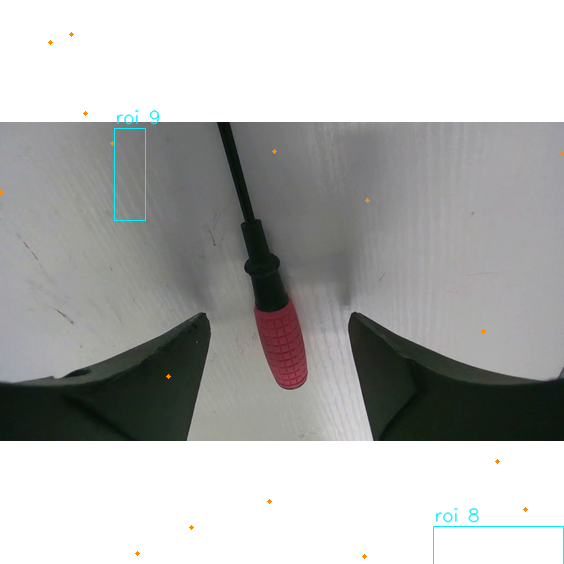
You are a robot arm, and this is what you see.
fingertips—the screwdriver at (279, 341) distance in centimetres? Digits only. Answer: 1.3
